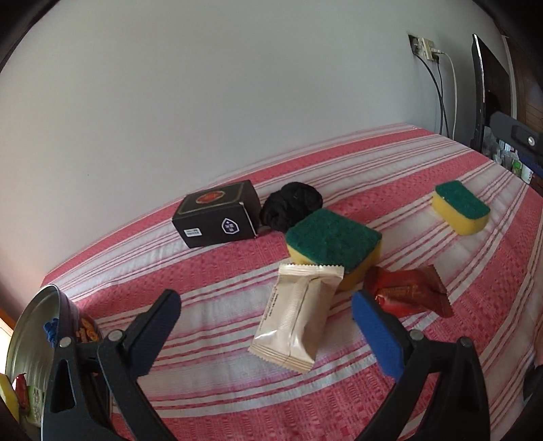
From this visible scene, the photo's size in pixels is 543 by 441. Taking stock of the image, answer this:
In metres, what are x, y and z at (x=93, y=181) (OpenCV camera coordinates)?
(-0.345, -0.101, 0.302)

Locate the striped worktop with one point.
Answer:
(452, 329)

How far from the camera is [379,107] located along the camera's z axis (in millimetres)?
399

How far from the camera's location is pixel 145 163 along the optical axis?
328 mm

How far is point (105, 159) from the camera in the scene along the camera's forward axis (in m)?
0.292

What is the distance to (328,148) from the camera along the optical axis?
371 millimetres

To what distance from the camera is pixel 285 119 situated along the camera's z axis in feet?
1.203

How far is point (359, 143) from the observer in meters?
0.363

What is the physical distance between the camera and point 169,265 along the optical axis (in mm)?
228

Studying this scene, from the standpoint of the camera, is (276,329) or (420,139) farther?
(420,139)

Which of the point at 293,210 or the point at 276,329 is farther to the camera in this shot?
the point at 293,210

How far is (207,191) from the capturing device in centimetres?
23.6

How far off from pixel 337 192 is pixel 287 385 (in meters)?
0.221

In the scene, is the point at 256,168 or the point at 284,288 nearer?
the point at 284,288

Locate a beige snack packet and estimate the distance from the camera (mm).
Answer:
(299, 322), 119 mm

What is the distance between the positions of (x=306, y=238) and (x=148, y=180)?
0.336 meters

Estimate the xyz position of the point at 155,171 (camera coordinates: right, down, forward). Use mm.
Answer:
(-209, -115, 345)

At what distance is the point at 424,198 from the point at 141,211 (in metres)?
0.489

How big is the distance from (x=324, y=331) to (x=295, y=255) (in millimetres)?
66
